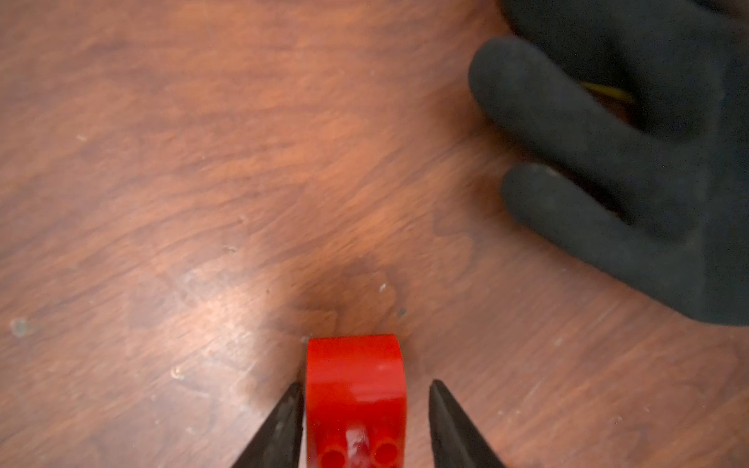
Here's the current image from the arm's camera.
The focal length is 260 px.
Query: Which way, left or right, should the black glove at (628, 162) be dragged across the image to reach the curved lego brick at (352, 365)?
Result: Left
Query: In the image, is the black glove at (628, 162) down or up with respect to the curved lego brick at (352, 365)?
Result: Up
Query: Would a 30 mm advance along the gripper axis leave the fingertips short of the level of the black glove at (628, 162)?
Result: No
